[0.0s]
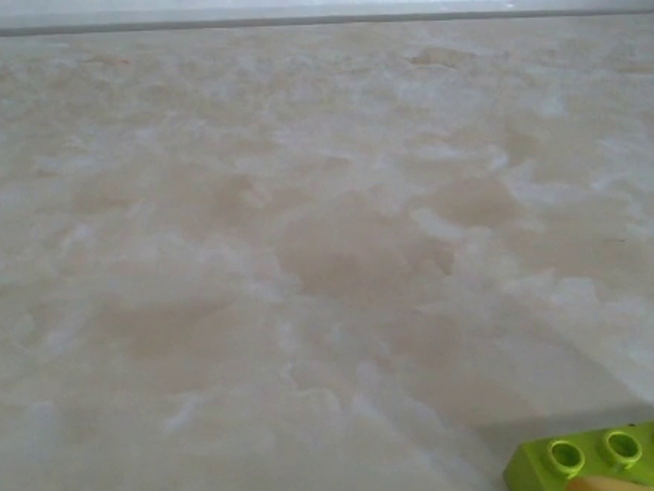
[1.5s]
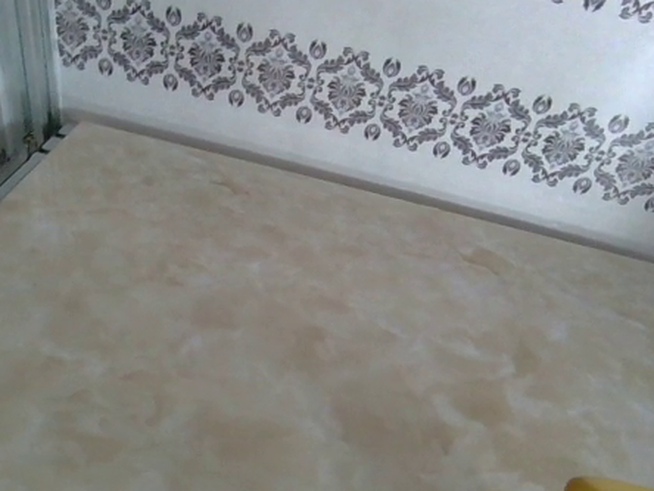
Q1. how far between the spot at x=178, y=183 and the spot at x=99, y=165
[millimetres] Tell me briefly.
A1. About 67 mm apart.

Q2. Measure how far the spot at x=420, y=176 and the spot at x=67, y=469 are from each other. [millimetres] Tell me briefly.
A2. Roughly 373 mm.

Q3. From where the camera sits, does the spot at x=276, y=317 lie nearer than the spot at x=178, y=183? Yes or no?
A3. yes

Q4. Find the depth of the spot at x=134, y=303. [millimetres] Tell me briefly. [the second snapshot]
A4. Depth: 356 mm.

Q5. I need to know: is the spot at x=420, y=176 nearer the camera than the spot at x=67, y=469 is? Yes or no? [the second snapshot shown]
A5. no

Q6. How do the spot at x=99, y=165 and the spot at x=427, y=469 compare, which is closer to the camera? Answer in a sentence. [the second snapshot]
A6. The nearer one is the spot at x=427, y=469.

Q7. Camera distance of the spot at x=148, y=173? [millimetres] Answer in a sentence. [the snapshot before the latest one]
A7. The depth is 281 mm.

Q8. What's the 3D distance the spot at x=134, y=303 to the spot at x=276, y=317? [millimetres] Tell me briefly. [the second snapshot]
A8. Straight line: 91 mm.

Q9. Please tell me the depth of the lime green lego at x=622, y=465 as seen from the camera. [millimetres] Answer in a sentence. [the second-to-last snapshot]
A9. The camera is 154 mm from the lime green lego at x=622, y=465.

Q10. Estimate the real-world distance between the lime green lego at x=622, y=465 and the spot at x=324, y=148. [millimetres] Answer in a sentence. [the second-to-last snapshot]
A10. It comes to 197 mm.

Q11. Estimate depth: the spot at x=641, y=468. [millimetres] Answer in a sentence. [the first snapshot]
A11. I'd estimate 156 mm.

